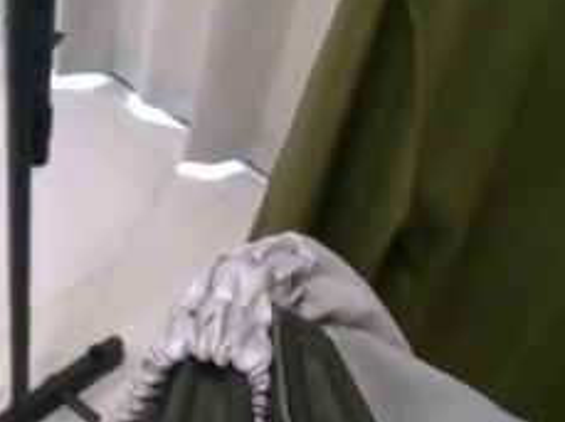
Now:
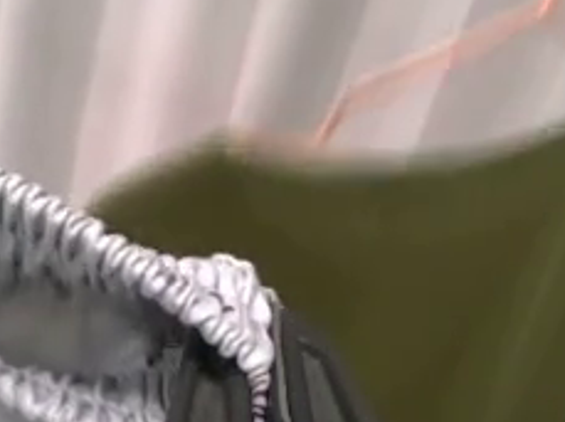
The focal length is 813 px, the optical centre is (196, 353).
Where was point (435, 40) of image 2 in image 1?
out of view
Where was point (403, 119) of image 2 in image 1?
out of view
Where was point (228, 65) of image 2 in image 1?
out of view
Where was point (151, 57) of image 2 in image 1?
out of view
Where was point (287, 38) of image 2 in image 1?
out of view
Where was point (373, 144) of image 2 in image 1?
out of view
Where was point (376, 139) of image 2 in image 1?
out of view
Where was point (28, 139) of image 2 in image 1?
out of view
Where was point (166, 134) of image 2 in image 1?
out of view
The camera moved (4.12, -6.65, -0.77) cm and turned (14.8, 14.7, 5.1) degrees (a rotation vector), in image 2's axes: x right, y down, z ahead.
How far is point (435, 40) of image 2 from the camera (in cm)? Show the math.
Same point in image 1: out of view, so can't triangulate
Estimated depth ≈ 106.5 cm
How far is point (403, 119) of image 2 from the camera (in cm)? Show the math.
Same point in image 1: out of view, so can't triangulate
Estimated depth ≈ 111.9 cm
